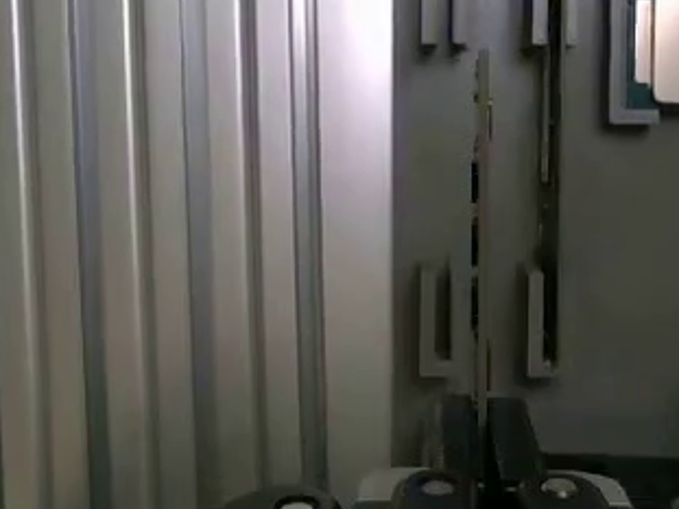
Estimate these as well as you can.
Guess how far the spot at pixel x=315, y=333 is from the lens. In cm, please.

31.8 cm

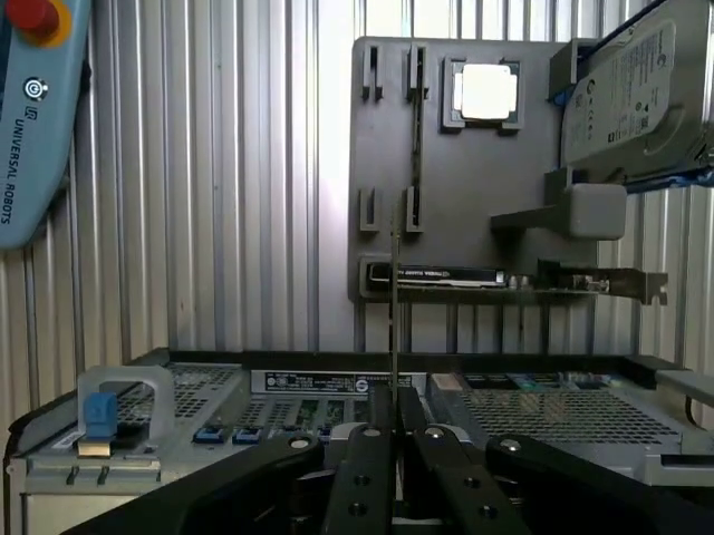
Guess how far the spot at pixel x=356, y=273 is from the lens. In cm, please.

36.5 cm

